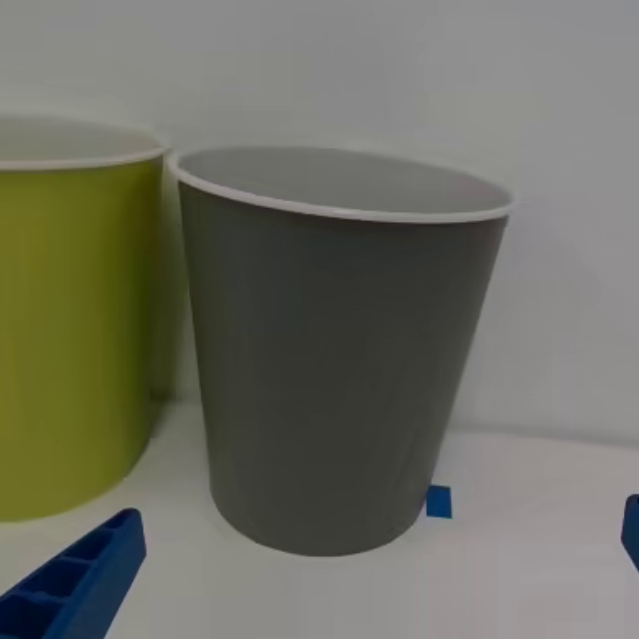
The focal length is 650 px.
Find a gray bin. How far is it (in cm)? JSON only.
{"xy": [333, 335], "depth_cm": 33.3}
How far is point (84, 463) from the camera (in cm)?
41.7
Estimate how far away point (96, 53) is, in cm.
45.6
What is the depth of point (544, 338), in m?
0.546
